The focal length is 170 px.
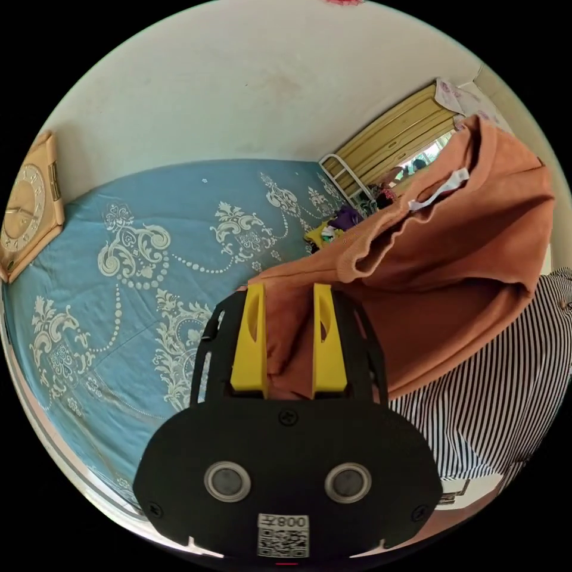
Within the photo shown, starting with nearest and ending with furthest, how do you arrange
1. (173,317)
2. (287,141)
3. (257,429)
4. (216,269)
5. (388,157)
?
(257,429)
(173,317)
(216,269)
(287,141)
(388,157)

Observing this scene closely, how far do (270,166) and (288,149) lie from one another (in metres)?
0.22

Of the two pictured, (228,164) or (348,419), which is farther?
(228,164)

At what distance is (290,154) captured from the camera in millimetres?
1065

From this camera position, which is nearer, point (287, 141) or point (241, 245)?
point (241, 245)

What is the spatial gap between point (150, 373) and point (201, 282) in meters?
0.35

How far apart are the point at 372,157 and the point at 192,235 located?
1775 mm

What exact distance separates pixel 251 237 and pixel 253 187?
349mm

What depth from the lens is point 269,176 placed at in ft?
3.11

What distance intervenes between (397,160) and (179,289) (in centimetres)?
199.6

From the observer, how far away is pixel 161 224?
498mm

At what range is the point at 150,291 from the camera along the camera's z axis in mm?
443

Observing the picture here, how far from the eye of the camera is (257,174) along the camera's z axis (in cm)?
87.6

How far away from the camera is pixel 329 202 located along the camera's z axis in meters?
1.34

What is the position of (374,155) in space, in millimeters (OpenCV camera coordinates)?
(860, -1344, 1205)

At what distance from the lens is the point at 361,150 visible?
124.7cm

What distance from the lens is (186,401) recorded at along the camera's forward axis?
0.40 m

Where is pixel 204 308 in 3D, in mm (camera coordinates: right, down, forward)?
(-294, 61, 546)

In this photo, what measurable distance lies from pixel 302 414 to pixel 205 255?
658 millimetres

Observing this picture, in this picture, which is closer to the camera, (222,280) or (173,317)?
(173,317)

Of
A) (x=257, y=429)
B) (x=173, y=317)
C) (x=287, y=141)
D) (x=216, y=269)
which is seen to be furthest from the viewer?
(x=287, y=141)

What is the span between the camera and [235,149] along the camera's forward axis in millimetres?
713

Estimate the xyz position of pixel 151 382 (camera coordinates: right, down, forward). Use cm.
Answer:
(-40.9, 27.3, 35.5)
